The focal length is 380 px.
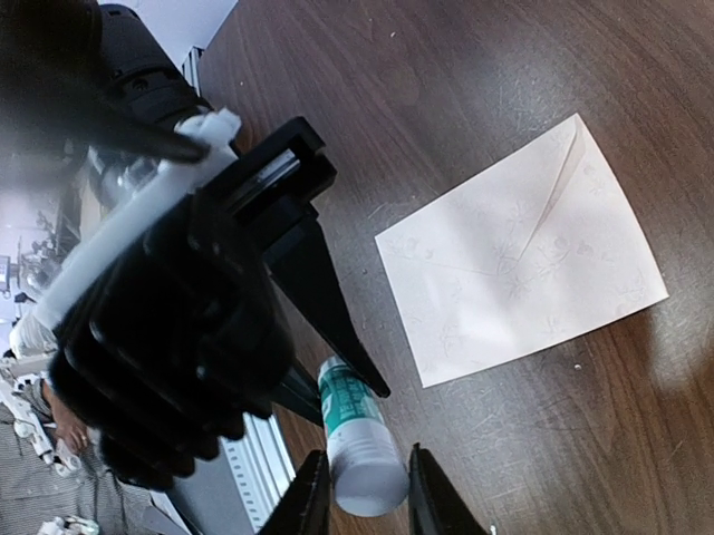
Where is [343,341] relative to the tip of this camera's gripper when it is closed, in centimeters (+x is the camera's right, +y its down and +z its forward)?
(-0.8, -2.8, 3.8)

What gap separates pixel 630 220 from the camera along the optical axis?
6.40 inches

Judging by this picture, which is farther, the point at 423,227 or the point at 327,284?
the point at 423,227

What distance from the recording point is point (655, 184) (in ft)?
0.51

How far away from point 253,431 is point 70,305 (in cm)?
37.1

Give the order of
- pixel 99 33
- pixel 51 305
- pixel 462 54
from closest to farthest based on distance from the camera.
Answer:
pixel 51 305 → pixel 99 33 → pixel 462 54

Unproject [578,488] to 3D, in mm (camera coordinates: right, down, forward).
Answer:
(124, 129, 167)

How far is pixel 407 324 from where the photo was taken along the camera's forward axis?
0.825 ft

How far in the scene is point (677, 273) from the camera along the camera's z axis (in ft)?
0.48

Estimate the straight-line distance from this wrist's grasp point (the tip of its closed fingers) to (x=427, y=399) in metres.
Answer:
0.16

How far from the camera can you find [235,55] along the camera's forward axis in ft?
1.51

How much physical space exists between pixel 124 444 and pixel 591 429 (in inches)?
8.45

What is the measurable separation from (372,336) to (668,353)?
0.645ft

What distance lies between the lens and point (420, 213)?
0.25m

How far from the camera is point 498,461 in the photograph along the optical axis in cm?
20.2

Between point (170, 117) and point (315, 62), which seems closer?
point (170, 117)

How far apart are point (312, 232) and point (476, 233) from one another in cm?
13.5

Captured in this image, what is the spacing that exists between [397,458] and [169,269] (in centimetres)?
7.1

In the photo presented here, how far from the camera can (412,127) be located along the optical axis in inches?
10.22

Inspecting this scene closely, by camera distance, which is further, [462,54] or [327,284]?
[462,54]

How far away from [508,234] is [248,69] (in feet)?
1.31

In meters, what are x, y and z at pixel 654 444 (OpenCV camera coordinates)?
(0.154, 0.095, 0.143)

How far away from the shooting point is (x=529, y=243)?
200 mm

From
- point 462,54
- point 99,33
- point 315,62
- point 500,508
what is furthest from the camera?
point 315,62

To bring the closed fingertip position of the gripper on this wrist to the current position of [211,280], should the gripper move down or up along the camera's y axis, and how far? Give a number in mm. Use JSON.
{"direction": "up", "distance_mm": 53}

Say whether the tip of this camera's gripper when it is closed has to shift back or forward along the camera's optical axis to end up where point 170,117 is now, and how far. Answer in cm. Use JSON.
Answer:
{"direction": "forward", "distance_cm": 2.1}

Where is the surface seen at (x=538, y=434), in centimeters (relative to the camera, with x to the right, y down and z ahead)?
(10.2, 9.8, 18.8)
